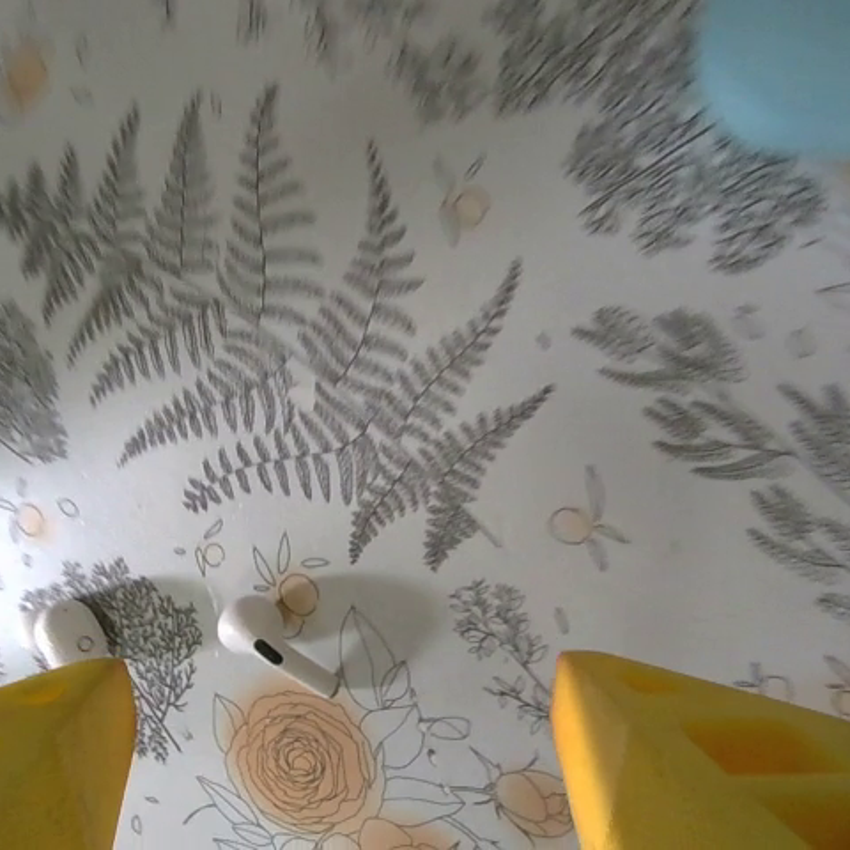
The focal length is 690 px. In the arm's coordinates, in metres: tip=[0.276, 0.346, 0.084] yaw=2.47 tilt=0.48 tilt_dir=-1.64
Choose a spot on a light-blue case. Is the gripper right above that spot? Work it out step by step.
Light-blue case: at (799, 73)
Going straight down, the gripper lands at: (426, 562)
Error right in the picture ~ 0.067 m
Error up in the picture ~ 0.091 m
Picture right, in the arm's axes = (cos(yaw), sin(yaw)) = (cos(2.47), sin(2.47)) = (-0.783, 0.622)
Picture up, in the arm's axes = (-sin(yaw), cos(yaw)) = (-0.622, -0.783)
Move = error right * picture right + error up * picture up = 0.067 * (-0.783, 0.622) + 0.091 * (-0.622, -0.783) = (-0.109, -0.030) m
Goal = tip + move = (0.276, 0.346) + (-0.109, -0.030) = (0.167, 0.316) m
Length of the move = sqrt((-0.109)**2 + (-0.030)**2) = 0.113 m
Lined up (within 0.02 m)? 0.113 >= 0.02, so no
